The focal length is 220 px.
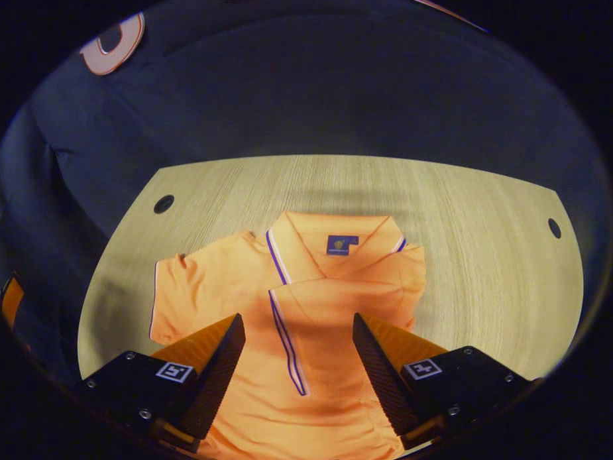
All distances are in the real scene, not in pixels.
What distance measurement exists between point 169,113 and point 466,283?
605 millimetres

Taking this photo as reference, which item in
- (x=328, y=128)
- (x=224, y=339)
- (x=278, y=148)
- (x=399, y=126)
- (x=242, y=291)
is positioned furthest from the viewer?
(x=278, y=148)

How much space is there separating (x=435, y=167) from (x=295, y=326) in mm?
396

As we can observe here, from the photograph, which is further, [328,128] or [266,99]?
[328,128]

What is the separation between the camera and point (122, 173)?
369mm

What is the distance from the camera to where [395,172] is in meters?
0.352

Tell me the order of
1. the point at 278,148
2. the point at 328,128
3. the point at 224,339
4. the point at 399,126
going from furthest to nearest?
the point at 278,148
the point at 328,128
the point at 399,126
the point at 224,339

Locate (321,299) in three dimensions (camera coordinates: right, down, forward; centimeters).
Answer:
(1.8, 8.7, 22.2)

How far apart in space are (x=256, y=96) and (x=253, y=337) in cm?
39.7

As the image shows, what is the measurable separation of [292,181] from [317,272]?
0.202m

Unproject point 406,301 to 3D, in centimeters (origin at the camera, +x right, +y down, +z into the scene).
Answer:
(11.6, 9.1, 21.2)

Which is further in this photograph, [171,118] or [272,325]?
[171,118]

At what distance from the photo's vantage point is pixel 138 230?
0.358 metres

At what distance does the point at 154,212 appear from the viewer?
38.3 centimetres

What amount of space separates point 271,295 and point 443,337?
22.0 cm

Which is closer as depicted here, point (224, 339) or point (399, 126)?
point (224, 339)

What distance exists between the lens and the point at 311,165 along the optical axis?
0.390 metres

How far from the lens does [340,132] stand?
33.6cm

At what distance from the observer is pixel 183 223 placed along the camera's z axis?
0.347 meters

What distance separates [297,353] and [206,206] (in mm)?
319

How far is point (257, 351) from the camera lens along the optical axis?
205 millimetres

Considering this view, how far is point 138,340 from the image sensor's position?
0.711 feet

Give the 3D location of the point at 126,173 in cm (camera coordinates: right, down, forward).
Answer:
(-46.3, -17.0, 38.6)
